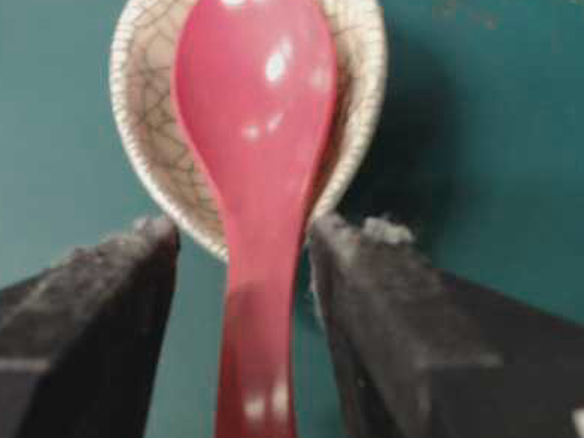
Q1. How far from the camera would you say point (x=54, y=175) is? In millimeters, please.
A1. 234 mm.

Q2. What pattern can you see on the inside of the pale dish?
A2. It has a crackled pattern of thin dark lines.

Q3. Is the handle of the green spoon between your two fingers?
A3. The spoon's handle is between my fingers, but the spoon is pinkish red, not green.

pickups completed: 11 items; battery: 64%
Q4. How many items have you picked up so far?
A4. I have picked up 11 items so far.

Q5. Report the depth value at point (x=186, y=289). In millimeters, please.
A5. 212 mm.

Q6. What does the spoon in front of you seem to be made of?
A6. Shiny plastic

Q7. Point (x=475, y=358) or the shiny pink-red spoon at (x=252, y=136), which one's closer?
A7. Point (x=475, y=358).

